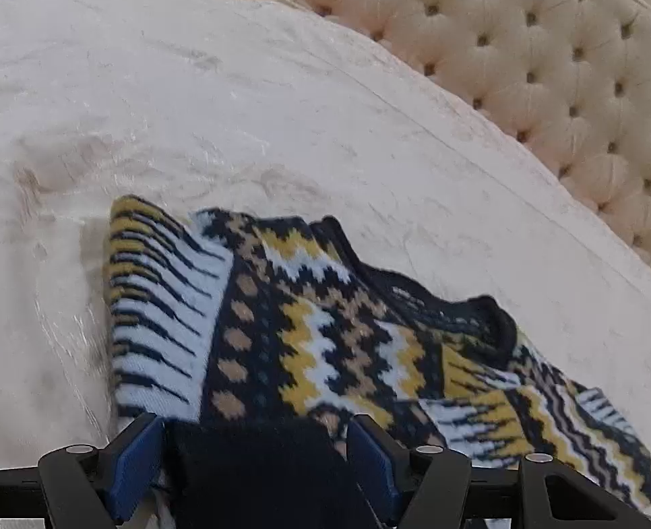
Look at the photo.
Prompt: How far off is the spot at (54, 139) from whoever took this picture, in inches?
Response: 9.8 in.

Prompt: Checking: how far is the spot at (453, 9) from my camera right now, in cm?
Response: 118.6 cm.

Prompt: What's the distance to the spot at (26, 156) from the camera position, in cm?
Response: 22.4 cm.

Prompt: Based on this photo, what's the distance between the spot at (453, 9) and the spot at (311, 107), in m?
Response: 0.846 m.

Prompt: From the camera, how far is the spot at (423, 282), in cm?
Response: 38.9 cm.

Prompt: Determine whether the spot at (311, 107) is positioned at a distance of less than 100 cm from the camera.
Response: Yes.

